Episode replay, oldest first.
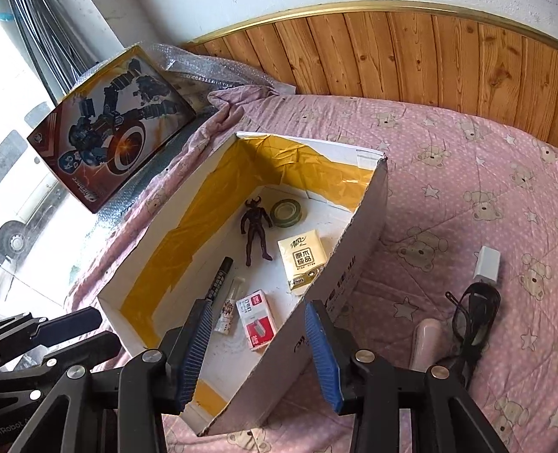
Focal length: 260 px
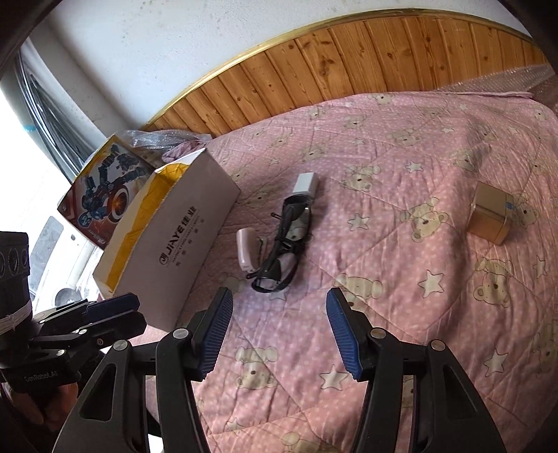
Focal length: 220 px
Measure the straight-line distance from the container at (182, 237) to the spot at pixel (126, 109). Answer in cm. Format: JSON {"value_cm": 93.7}
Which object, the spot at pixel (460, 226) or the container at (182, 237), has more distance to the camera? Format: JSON {"value": "container at (182, 237)"}
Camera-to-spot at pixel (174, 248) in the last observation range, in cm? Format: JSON {"value_cm": 30.5}
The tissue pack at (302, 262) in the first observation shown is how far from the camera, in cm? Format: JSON {"value_cm": 31.3}
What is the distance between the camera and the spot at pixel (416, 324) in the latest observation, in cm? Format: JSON {"value_cm": 15.4}
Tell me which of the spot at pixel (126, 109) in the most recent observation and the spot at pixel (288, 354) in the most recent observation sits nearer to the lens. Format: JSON {"value": "spot at pixel (288, 354) in the most recent observation"}
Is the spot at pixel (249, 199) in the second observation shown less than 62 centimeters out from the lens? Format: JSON {"value": true}
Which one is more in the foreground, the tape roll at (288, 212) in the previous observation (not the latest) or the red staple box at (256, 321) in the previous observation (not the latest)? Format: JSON {"value": "red staple box"}
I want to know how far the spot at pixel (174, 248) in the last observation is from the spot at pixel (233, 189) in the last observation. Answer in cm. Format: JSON {"value_cm": 16.5}
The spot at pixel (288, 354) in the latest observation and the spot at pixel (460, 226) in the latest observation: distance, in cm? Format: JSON {"value_cm": 24.1}
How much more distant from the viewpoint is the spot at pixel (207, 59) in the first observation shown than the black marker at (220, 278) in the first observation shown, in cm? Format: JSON {"value_cm": 26.2}
